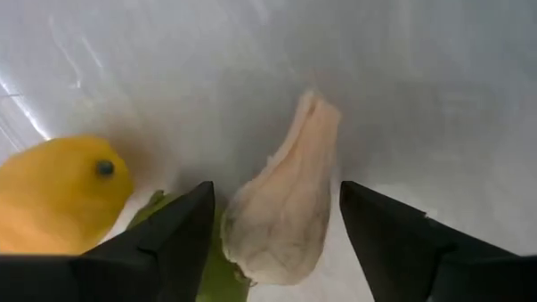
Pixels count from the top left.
L/R of the yellow fruit at x=51, y=199 w.r.t. gripper ... left
the pale garlic bulb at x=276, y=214 offset from gripper (L/R) ... left: 0.3 centimeters
